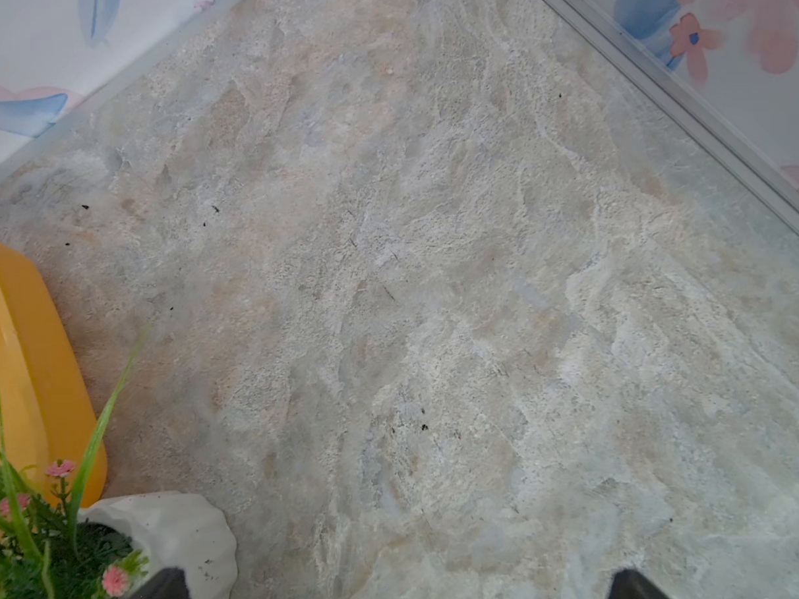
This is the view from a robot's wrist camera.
To remove the pink potted gypsophila at pixel (6,578) from the shot by discarding one half, left or right, which half goes?
Answer:
left
Which sideways error, right or left from the camera's view, does the pink potted gypsophila at pixel (6,578) have when the gripper is the reference?
Answer:
left
If the photo were mistakenly rotated 180 degrees and then flipped top-to-bottom, which side of centre would the white pot at pixel (174,526) be on, right or left?
Answer:
right
